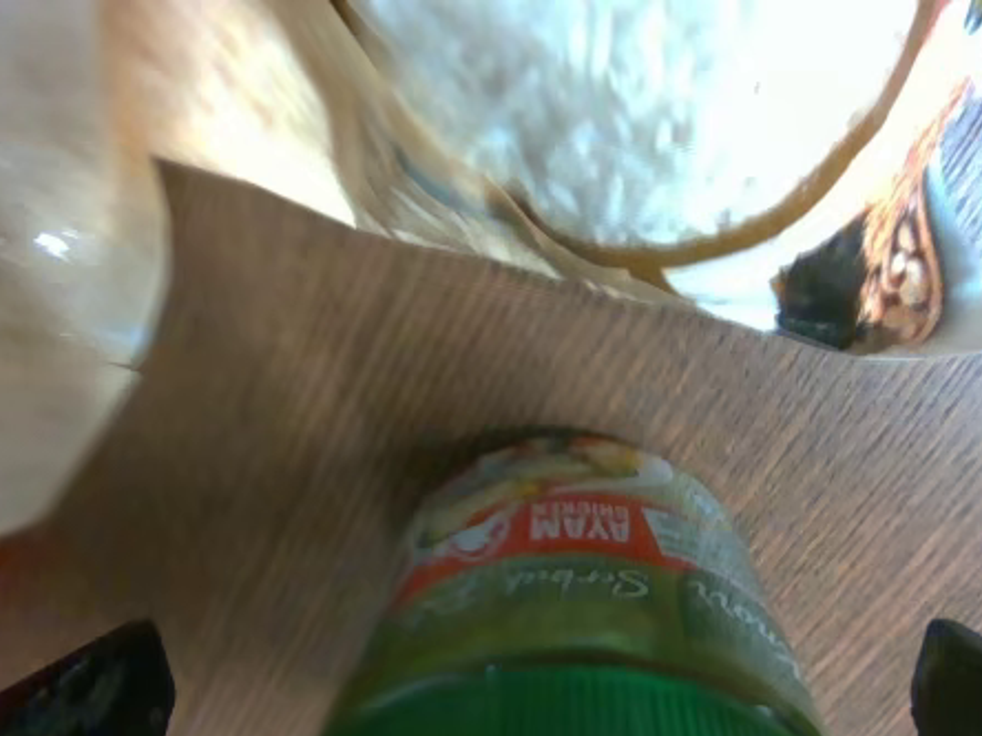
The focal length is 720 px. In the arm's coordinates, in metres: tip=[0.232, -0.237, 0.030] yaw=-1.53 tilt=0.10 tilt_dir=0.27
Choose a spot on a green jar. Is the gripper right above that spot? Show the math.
Green jar: at (578, 670)
Going straight down, the gripper lands at: (554, 509)
Gap right in the image ≈ 0.004 m
Gap up in the image ≈ 0.016 m (as if seen from straight overhead; perspective puts the point's pixel below the landing spot)
Image right, in the arm's axes = (cos(yaw), sin(yaw)) = (cos(-1.53), sin(-1.53)) = (0.041, -0.999)
Image up, in the arm's axes = (-sin(yaw), cos(yaw)) = (0.999, 0.041)
Move = gap right × image right + gap up × image up = 0.004 × (0.041, -0.999) + 0.016 × (0.999, 0.041) = (0.016, -0.003) m
Goal = tip + move = (0.232, -0.237) + (0.016, -0.003) = (0.248, -0.240) m
Length of the move = √(0.016² + (-0.003)²) = 0.016 m
Lined up (within 0.02 m)? 0.016 < 0.02, so yes
